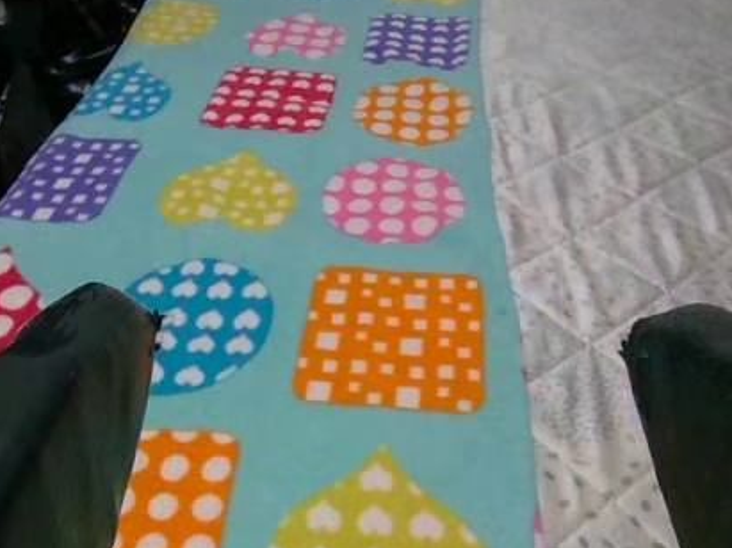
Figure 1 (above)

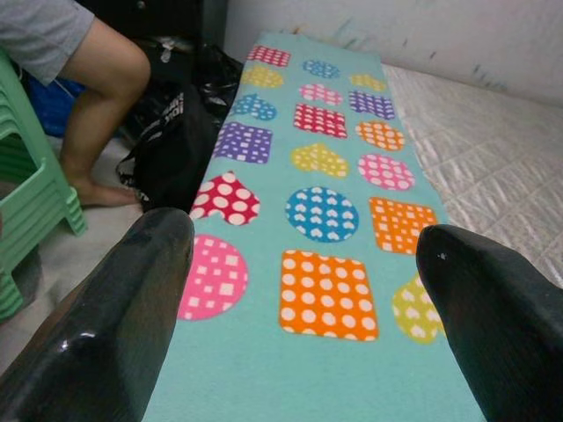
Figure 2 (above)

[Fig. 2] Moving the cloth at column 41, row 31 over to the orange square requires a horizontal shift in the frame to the right.
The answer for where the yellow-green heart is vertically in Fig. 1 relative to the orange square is down.
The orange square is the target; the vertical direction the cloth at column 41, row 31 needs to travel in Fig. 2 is down.
